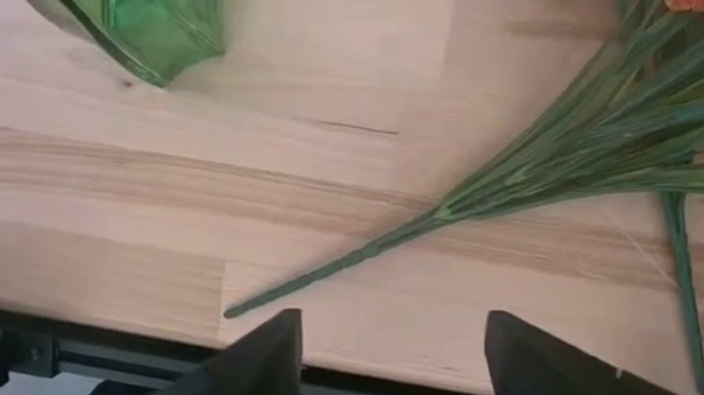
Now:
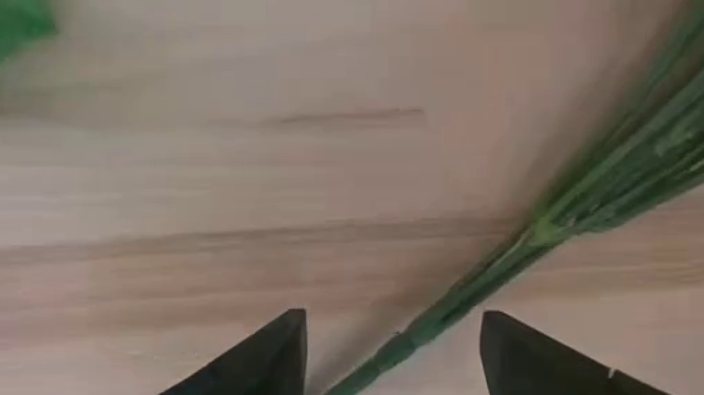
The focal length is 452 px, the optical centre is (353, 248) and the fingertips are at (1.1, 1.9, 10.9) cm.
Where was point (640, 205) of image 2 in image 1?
[499, 211]
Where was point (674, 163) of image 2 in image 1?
[519, 191]
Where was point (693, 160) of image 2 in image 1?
[529, 191]
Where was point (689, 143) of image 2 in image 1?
[527, 182]
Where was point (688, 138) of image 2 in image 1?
[524, 179]
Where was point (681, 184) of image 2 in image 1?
[523, 204]
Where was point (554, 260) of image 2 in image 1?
[451, 232]
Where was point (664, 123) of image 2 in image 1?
[512, 168]
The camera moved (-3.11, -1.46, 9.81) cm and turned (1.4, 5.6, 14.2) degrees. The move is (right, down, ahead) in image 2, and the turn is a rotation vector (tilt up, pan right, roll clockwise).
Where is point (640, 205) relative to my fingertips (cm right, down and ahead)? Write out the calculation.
In image 1: (499, 211)
Lens distortion: small
With the camera's turn undone = (499, 211) rotated by (-1.4, -5.6, -14.2) degrees = (440, 194)
Disparity in x = 440 − 640 = -200 px
Pixels from centre = 440 − 353 = 87 px
Depth = (focal length × move right − pixels from centre × move ahead) ÷ disparity = (452 × (-3.11) − 87 × 9.81) ÷ (-200) = (-1405.72 − 853.47) ÷ (-200) = -2259.19 ÷ (-200) = 11.3 cm
Right of the camera = (x − centre x) × depth ÷ focal length = (640 − 353) × 11.3 ÷ 452 = 7.2 cm
Down from the camera = (y − centre y) × depth ÷ focal length = (205 − 248) × 11.3 ÷ 452 = -1.1 cm
Offset = (right, down, depth) − fingertips = (7.2, -1.1, 11.3) − (1.1, 1.9, 10.9) = (6.1, -3.0, 0.4) cm
Between the fingers? no
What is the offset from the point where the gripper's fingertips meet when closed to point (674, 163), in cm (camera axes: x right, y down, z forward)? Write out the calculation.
In image 1: (519, 191)
Lens distortion: small
With the camera's turn undone = (519, 191) rotated by (-1.4, -5.6, -14.2) degrees = (454, 171)
Disparity in x = 454 − 674 = -220 px
Pixels from centre = 454 − 353 = 101 px
Depth = (focal length × move right − pixels from centre × move ahead) ÷ disparity = (452 × (-3.11) − 101 × 9.81) ÷ (-220) = (-1405.72 − 990.81) ÷ (-220) = -2396.53 ÷ (-220) = 10.9 cm
Right of the camera ≈ 7.9 cm
Down from the camera ≈ -2.1 cm
Offset = (right, down, depth) − fingertips = (7.9, -2.1, 10.9) − (1.1, 1.9, 10.9) = (6.8, -4.0, 0.0) cm
Between the fingers? no
